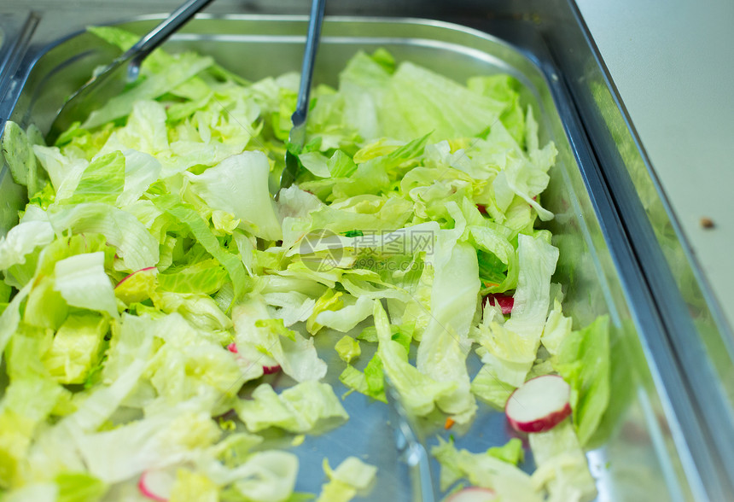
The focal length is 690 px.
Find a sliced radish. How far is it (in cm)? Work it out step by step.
Position in the image: (538, 404)
Edges: (508, 421), (570, 387)
Apparent span = √((570 - 508)² + (421 - 387)²) = 71 px
True span ≈ 3.2 cm
Depth = focal length · true span / apparent span = 690 · 3.2 / 71 = 31.1 cm
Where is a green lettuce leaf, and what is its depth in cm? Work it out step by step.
Position in the image: (586, 374)
Edges: (583, 444), (591, 323)
Apparent span = √((591 - 583)² + (444 - 323)²) = 121 px
True span ≈ 5.5 cm
Depth = focal length · true span / apparent span = 690 · 5.5 / 121 = 31.4 cm
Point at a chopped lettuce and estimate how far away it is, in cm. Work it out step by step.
Position in the image: (293, 408)
Edges: (237, 411), (342, 406)
Apparent span = √((342 - 237)² + (411 - 406)²) = 105 px
True span ≈ 4.8 cm
Depth = focal length · true span / apparent span = 690 · 4.8 / 105 = 31.5 cm
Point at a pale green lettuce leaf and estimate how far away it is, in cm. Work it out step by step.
Position in the image: (451, 323)
Edges: (452, 237), (454, 418)
Apparent span = √((454 - 452)² + (418 - 237)²) = 181 px
True span ≈ 9.1 cm
Depth = focal length · true span / apparent span = 690 · 9.1 / 181 = 34.7 cm
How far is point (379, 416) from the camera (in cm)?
32.9
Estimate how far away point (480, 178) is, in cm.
39.9
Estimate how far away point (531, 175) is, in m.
0.398
